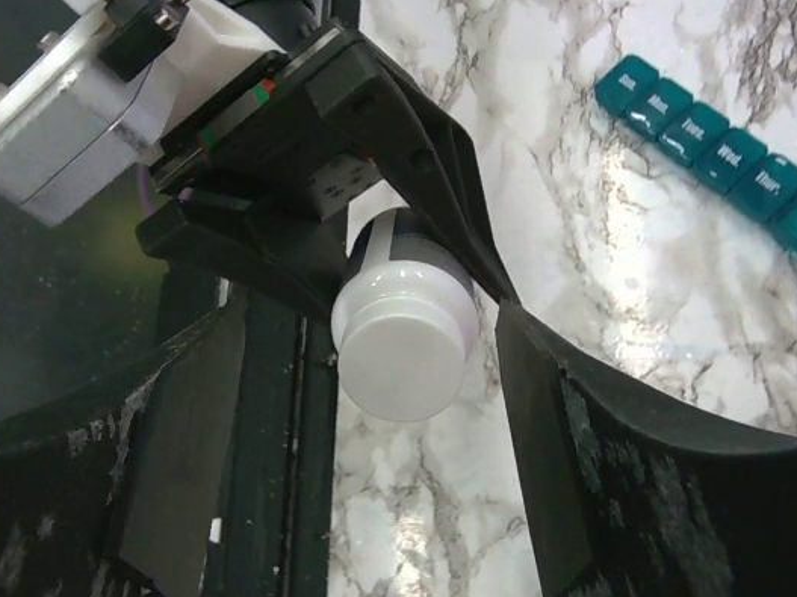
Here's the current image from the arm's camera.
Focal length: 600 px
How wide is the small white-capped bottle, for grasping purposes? Just about 1.9 inches.
